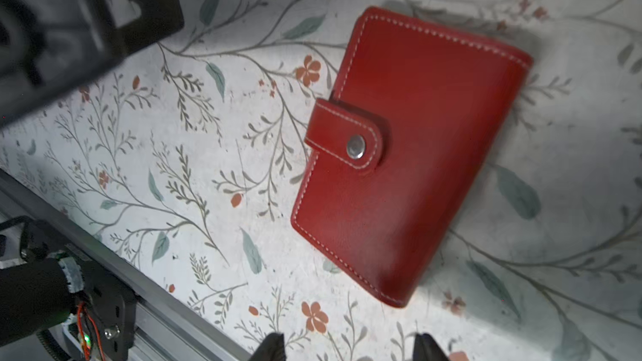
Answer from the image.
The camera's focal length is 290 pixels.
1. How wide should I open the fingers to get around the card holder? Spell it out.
seven centimetres
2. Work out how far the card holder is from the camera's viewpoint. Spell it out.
eleven centimetres
